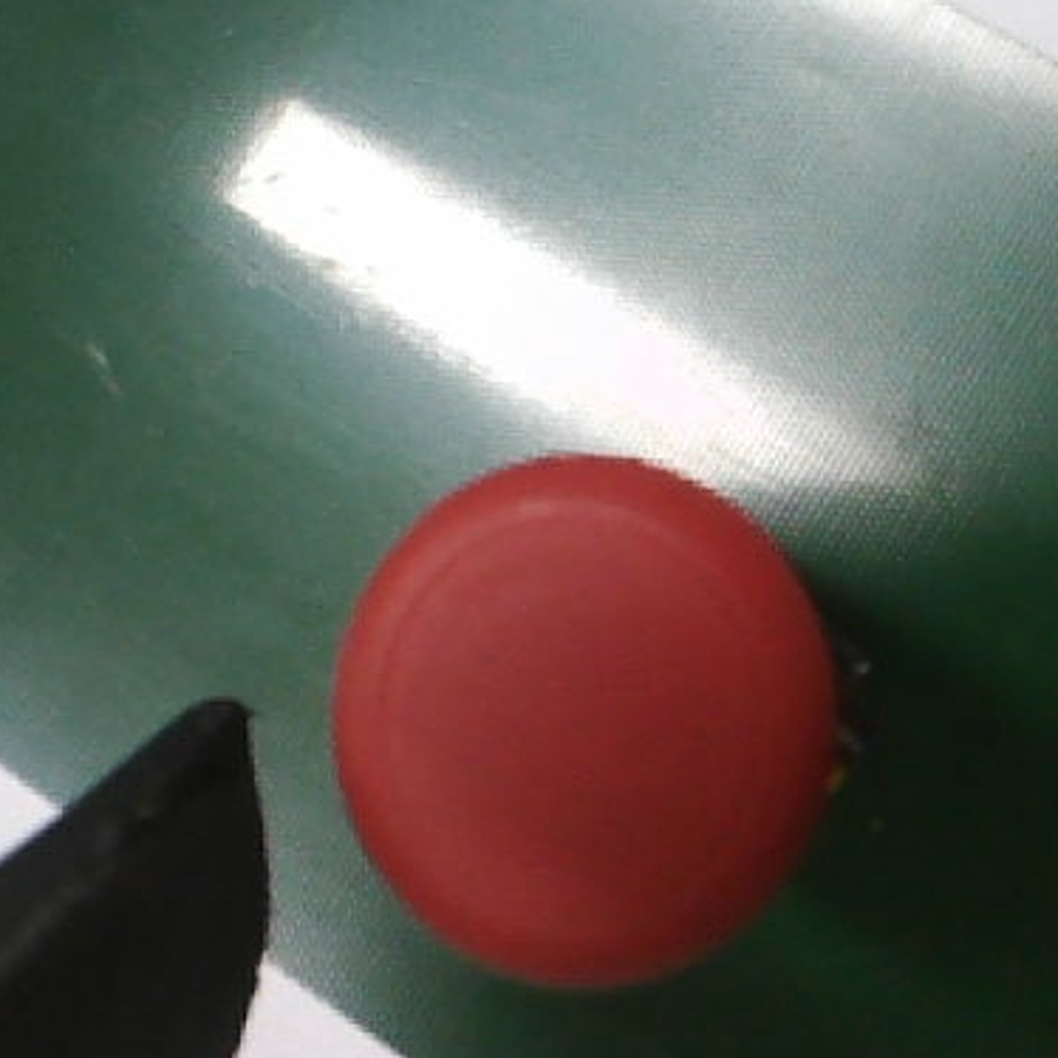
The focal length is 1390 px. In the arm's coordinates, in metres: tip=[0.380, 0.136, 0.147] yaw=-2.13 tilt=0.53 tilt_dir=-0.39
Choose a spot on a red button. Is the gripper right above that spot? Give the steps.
Red button: pixel (589, 702)
Going straight down, the gripper lands at: (688, 796)
Offset right in the picture ≈ -0.005 m
Offset up in the picture ≈ 0.008 m
Picture right, in the arm's axes = (cos(yaw), sin(yaw)) = (cos(-2.13), sin(-2.13)) = (-0.531, -0.848)
Picture up, in the arm's axes = (-sin(yaw), cos(yaw)) = (0.848, -0.531)
Move = offset right × picture right + offset up × picture up = -0.005 × (-0.531, -0.848) + 0.008 × (0.848, -0.531) = (0.009, 0.000) m
Target = tip + move = (0.380, 0.136) + (0.009, 0.000) = (0.389, 0.136) m
Distance to move = √(0.009² + 0.000²) = 0.009 m
Lined up (within 0.02 m)? 0.009 < 0.02, so yes
